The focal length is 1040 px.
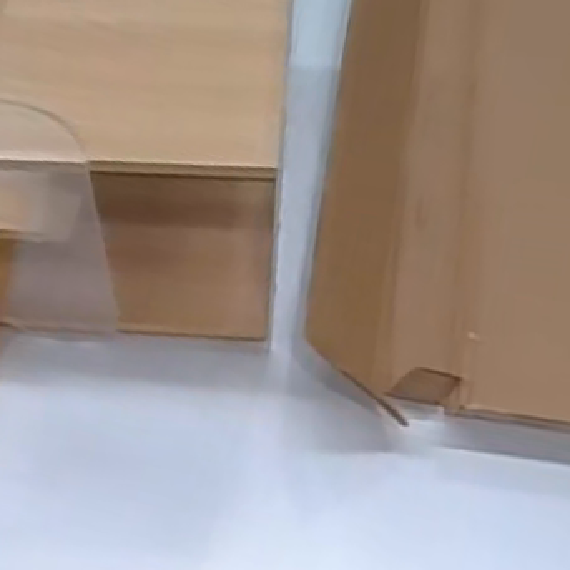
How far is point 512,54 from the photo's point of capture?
103.9cm

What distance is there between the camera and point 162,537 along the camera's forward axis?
79.3 cm

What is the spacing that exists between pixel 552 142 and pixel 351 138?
0.215m

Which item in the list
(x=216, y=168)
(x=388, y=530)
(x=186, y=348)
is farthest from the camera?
(x=186, y=348)

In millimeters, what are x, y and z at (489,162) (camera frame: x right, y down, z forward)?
(182, -109, 967)

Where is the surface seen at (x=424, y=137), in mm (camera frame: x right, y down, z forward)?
(125, -134, 974)

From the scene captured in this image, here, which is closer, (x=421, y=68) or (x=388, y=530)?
(x=388, y=530)

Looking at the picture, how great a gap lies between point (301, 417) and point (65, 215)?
25.5cm

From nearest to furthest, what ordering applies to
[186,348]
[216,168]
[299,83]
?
[216,168]
[186,348]
[299,83]

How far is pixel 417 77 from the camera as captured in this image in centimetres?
100.6

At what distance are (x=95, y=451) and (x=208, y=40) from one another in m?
0.333

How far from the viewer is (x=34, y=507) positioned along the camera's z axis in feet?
2.624

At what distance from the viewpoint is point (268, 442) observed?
0.829 m

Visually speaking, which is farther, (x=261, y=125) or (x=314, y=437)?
(x=314, y=437)

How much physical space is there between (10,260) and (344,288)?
29.2 centimetres

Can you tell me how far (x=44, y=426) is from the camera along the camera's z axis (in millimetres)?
831

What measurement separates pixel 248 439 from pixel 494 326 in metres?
0.223

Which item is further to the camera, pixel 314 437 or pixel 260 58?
pixel 314 437

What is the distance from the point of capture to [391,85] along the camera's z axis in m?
0.944

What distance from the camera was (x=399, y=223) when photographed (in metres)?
0.914

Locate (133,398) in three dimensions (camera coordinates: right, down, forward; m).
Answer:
(-0.125, 0.093, 0.846)

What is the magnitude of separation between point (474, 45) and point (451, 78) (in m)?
0.052

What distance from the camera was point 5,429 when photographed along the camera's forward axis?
825mm
